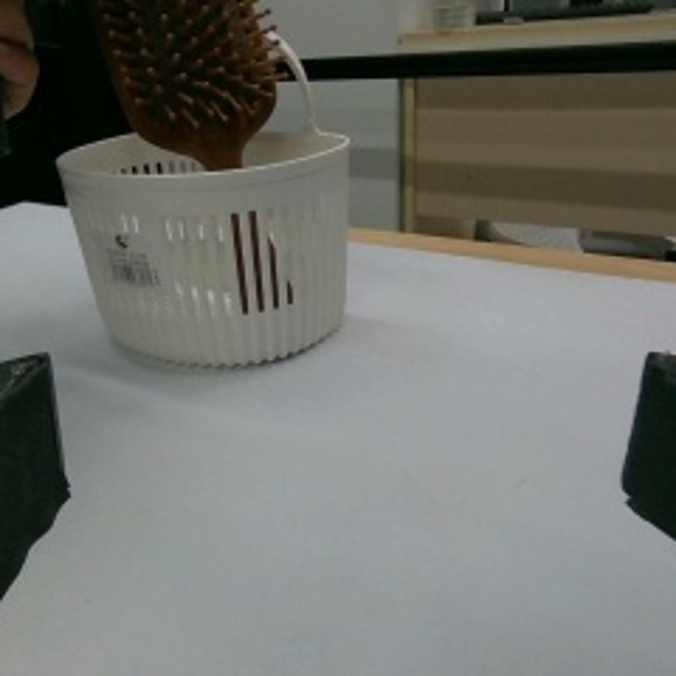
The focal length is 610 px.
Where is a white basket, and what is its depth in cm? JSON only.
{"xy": [212, 246], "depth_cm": 28.2}
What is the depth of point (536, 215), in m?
1.414
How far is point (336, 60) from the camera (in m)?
1.172
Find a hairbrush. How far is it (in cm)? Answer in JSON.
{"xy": [187, 60], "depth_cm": 29.7}
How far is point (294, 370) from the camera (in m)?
0.310
